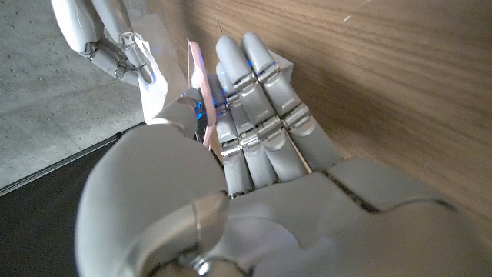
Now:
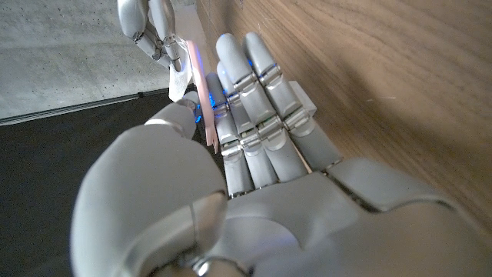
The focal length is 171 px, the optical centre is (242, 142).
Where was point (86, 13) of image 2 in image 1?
[42, 67]
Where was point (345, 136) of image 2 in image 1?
[333, 77]
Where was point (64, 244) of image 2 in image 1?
out of view
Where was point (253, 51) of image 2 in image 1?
moved
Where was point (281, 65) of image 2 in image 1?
hidden
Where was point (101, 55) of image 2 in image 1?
[68, 106]
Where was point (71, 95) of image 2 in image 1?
[43, 157]
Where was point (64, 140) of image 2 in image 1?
[41, 206]
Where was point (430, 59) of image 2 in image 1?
out of view
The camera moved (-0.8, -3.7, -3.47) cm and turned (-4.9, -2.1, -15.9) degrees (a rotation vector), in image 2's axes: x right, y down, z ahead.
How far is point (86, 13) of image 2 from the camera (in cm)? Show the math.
Same point in image 1: (42, 67)
Lens distortion: small, but non-square pixels can throw off triangulation
Depth ~ 62.8 cm
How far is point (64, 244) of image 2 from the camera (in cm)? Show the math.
Same point in image 1: out of view, so can't triangulate
Depth ~ 47.0 cm
